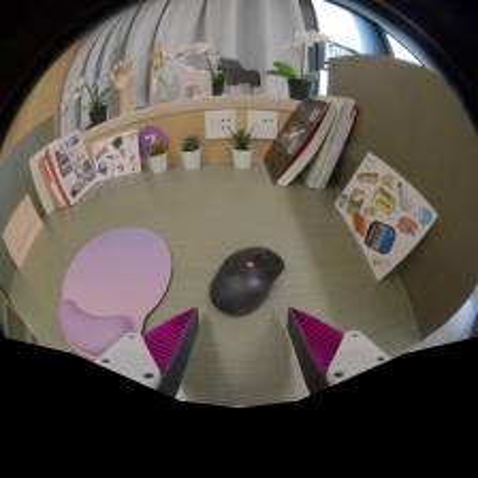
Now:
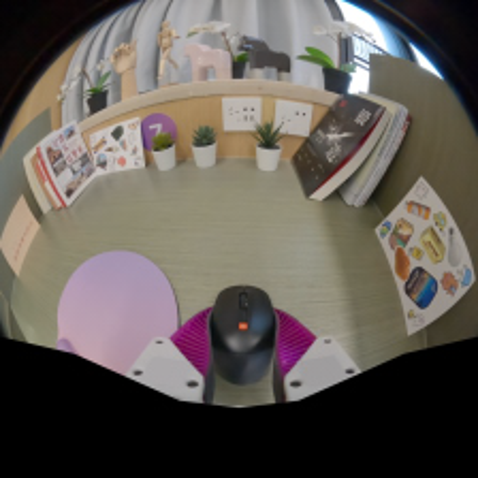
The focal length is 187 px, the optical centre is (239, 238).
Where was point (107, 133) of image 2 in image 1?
[108, 142]
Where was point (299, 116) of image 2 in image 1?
[267, 122]
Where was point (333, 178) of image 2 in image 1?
[293, 165]
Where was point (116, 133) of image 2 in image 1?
[116, 142]
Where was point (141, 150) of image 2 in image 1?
[138, 157]
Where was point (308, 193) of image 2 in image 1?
[274, 180]
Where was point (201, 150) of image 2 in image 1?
[189, 154]
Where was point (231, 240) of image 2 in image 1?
[213, 213]
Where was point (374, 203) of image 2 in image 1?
[335, 185]
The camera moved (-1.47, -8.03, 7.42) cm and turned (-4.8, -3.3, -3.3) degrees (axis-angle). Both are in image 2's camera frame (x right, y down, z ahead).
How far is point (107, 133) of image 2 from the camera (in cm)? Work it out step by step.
In image 1: (108, 142)
Lens distortion: too large to triangulate
Depth ≈ 37.2 cm
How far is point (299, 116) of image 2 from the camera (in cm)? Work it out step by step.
In image 1: (267, 122)
Lens distortion: too large to triangulate
Depth ≈ 35.4 cm
